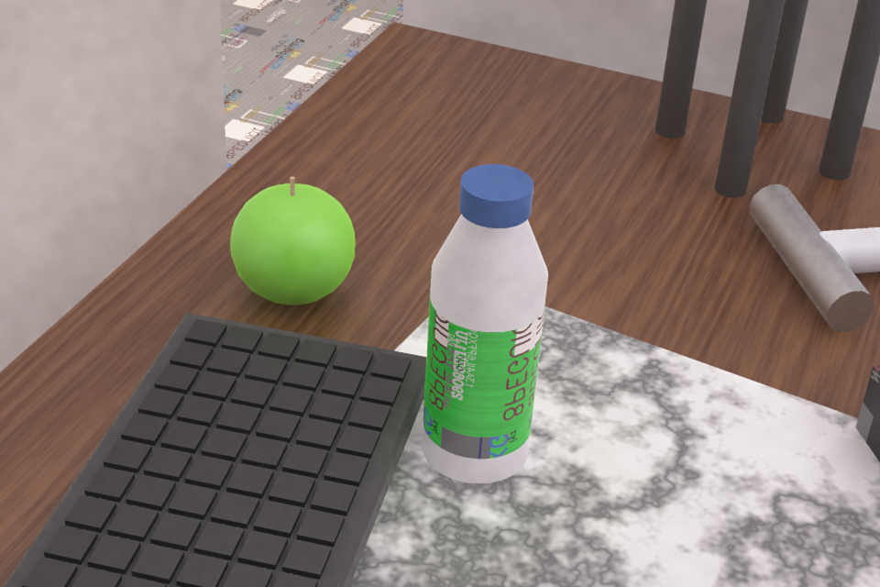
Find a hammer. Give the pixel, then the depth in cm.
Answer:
(820, 257), 77.0 cm

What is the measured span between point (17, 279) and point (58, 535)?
415mm

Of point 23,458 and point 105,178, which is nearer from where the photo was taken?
point 23,458

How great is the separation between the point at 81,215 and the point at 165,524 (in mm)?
472

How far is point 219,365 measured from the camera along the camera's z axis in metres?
0.680

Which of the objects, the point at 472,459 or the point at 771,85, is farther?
the point at 771,85

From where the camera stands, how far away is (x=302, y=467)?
62.4 centimetres

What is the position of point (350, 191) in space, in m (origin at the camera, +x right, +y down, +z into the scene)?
(-0.054, -0.061, 0.853)

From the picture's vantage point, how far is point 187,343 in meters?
0.693

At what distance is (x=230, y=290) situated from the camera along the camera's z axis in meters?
0.762

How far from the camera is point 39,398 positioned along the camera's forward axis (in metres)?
0.681

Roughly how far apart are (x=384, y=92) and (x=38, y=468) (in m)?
0.412

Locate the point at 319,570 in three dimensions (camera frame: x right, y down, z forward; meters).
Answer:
(-0.049, 0.112, 0.574)

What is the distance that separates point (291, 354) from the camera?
0.691 m

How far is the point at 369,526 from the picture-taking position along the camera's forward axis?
609 millimetres

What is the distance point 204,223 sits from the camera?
2.675 ft

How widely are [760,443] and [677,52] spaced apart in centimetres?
31.0

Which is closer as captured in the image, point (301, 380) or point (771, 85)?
point (301, 380)
